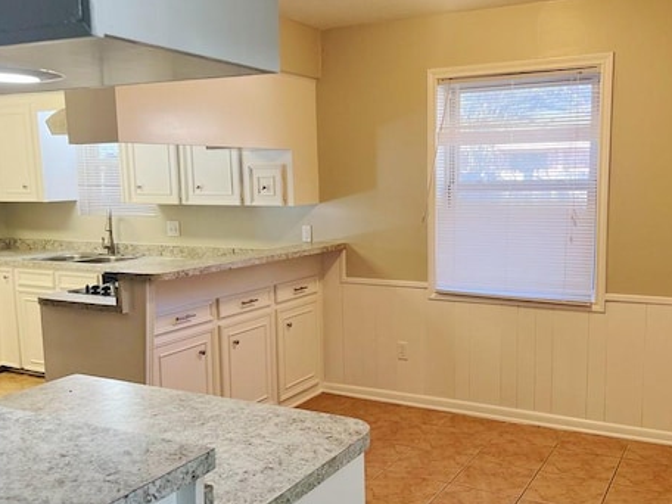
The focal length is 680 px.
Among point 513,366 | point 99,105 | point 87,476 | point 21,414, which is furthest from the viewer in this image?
point 513,366

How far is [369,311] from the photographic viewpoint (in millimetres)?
4455

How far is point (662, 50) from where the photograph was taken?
341 centimetres

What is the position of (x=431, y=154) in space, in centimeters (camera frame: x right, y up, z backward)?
(58, 59, -410)

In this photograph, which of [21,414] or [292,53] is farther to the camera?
[292,53]

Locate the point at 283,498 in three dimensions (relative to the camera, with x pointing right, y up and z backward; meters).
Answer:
(-0.09, -0.45, -1.21)

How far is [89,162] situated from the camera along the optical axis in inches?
215

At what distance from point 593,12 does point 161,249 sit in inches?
133

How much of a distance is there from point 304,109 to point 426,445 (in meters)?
2.23

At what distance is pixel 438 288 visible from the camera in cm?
418

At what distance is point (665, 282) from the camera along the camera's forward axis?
3.51 meters

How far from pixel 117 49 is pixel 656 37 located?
3.34 m

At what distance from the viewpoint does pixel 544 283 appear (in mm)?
3830

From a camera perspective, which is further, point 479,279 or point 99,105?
point 479,279

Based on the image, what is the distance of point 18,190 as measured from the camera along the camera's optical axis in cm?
546

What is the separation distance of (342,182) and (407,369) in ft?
4.23

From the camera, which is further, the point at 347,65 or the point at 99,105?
the point at 347,65

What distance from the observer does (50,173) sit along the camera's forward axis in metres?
5.42

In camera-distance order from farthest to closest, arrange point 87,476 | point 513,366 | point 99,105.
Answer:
point 513,366 → point 99,105 → point 87,476

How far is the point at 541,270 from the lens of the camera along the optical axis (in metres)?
3.83

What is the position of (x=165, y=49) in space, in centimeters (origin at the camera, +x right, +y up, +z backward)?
(-20, 23, -81)

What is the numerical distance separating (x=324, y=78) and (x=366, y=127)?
44 centimetres

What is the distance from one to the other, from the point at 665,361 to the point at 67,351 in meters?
3.15
